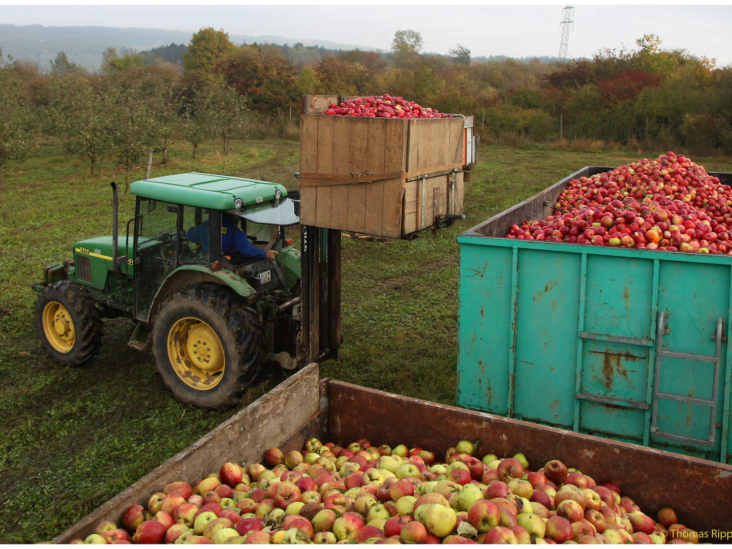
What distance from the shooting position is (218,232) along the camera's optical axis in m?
5.60

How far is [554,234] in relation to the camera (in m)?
5.32

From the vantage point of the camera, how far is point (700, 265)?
13.2 ft

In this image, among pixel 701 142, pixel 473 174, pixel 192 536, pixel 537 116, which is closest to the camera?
pixel 192 536

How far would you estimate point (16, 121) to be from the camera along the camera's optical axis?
774 inches

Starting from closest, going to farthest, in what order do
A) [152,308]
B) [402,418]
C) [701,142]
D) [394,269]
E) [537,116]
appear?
[402,418] → [152,308] → [394,269] → [701,142] → [537,116]

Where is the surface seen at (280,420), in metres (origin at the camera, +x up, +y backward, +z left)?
(-1.00, -4.01, 0.58)

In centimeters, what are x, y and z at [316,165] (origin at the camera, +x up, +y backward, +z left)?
(90, -487, 41)

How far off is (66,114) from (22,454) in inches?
992

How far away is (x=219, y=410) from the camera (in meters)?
5.64

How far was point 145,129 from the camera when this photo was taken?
19.8m

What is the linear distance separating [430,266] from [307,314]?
508 cm

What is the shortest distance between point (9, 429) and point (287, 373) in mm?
2641

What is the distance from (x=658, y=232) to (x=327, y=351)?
3.38 metres

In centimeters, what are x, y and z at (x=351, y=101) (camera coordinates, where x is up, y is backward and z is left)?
(161, -545, 14)

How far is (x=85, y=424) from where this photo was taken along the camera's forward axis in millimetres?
5422

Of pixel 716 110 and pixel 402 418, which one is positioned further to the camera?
pixel 716 110

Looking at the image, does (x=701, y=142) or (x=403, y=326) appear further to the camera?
(x=701, y=142)

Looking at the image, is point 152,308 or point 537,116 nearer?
point 152,308

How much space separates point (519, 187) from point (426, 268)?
958 cm

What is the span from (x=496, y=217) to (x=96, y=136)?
17.6 metres

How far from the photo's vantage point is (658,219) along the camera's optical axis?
17.7 ft

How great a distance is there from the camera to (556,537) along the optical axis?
2.89m
